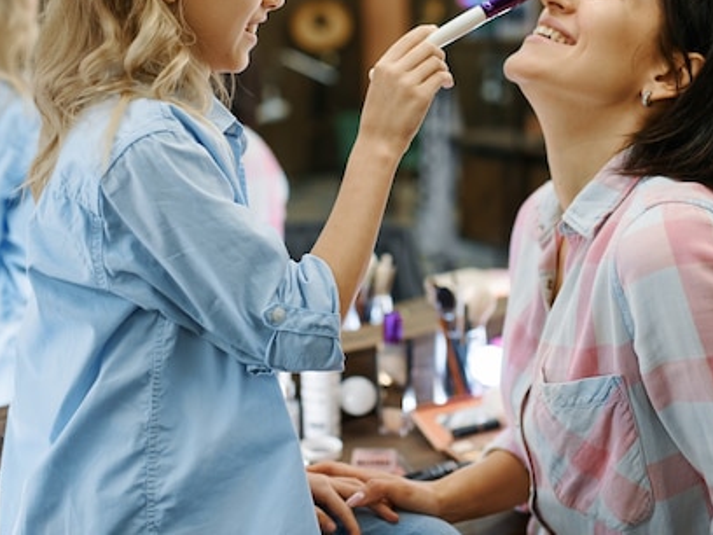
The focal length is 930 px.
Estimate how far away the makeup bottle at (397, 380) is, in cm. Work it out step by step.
Opposite edges: (393, 310), (396, 434)
Physical size ≈ 20.5 cm
Size in pixels = √((396 − 393)² + (434 − 310)²) = 124 px
Depth = focal length × physical size ÷ size in pixels = 930 × 20.5 ÷ 124 = 153.8 cm
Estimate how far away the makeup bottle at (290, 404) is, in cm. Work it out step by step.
Opposite edges: (283, 371), (300, 437)
Physical size ≈ 10.4 cm
Size in pixels = √((300 − 283)² + (437 − 371)²) = 68 px
Depth = focal length × physical size ÷ size in pixels = 930 × 10.4 ÷ 68 = 142.2 cm
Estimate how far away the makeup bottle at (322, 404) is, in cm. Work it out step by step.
Opposite edges: (320, 371), (320, 436)
Physical size ≈ 9.9 cm
Size in pixels = 436 − 371 = 65 px
Depth = focal length × physical size ÷ size in pixels = 930 × 9.9 ÷ 65 = 141.6 cm
